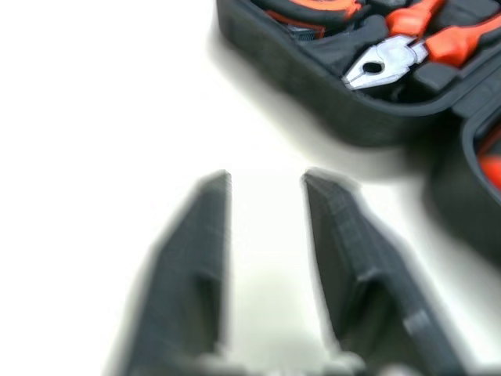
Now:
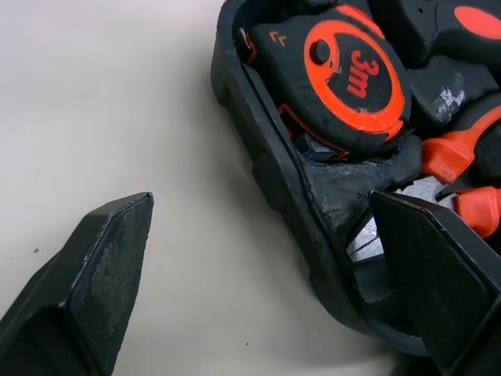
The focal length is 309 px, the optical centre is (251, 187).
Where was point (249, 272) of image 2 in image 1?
[281, 144]
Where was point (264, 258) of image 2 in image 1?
[290, 134]
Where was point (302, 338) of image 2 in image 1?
[338, 178]
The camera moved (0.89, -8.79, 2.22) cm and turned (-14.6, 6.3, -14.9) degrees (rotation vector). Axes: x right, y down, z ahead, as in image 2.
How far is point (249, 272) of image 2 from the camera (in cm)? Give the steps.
In image 1: (281, 144)
Lens distortion: small
Corrected for the turn = (281, 144) rotated by (14.6, -6.3, 14.9) degrees = (269, 66)
Disparity in y = 66 − 272 = -206 px
Pixels from centre = 66 − 187 = -121 px
Depth = (focal length × move down − pixels from centre × move ahead) ÷ disparity = (309 × (-8.79) − (-121) × 2.22) ÷ (-206) = (-2716.11 − (-268.62)) ÷ (-206) = -2447.49 ÷ (-206) = 11.9 cm
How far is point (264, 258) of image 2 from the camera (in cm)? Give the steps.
In image 1: (290, 134)
Lens distortion: small
Corrected for the turn = (290, 134) rotated by (14.6, -6.3, 14.9) degrees = (281, 58)
Disparity in y = 58 − 258 = -200 px
Pixels from centre = 58 − 187 = -129 px
Depth = (focal length × move down − pixels from centre × move ahead) ÷ disparity = (309 × (-8.79) − (-129) × 2.22) ÷ (-200) = (-2716.11 − (-286.38)) ÷ (-200) = -2429.73 ÷ (-200) = 12.1 cm
